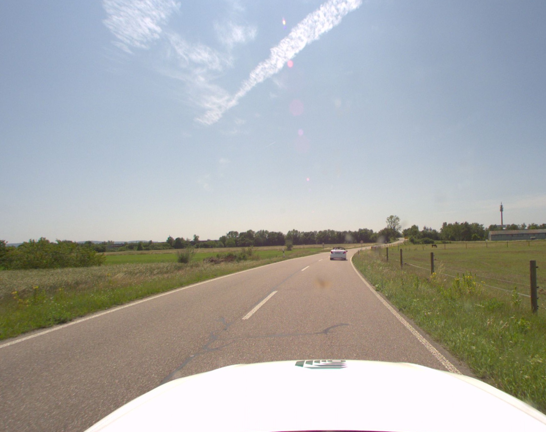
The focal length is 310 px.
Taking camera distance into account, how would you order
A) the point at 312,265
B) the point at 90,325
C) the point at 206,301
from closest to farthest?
the point at 90,325 < the point at 206,301 < the point at 312,265

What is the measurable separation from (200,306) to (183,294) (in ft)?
7.01

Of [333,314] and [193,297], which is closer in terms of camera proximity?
[333,314]

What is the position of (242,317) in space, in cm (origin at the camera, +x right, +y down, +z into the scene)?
(-60, 209, 646)

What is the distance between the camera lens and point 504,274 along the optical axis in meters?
17.4

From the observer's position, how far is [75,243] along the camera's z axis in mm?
37834

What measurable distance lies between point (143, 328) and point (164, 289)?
4843 mm

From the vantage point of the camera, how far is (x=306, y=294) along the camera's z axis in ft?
30.1

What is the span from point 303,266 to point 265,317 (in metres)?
15.0

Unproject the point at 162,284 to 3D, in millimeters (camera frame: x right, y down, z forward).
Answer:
(-3626, 2331, 10950)

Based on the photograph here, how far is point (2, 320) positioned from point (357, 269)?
1582 centimetres

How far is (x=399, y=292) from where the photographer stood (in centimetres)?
742

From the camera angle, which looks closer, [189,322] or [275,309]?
[189,322]

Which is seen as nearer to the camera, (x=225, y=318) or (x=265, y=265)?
(x=225, y=318)

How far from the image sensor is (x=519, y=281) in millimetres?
14259

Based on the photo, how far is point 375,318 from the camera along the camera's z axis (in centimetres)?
592

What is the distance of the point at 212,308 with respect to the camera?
7.52 meters

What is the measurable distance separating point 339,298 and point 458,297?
10.9ft

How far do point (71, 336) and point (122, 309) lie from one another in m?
2.20

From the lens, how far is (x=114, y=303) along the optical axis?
27.2 feet

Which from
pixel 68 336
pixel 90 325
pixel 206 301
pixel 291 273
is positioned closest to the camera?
pixel 68 336

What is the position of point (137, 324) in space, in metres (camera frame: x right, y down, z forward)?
(-2.56, 2.09, 6.26)

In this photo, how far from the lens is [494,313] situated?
18.9 ft
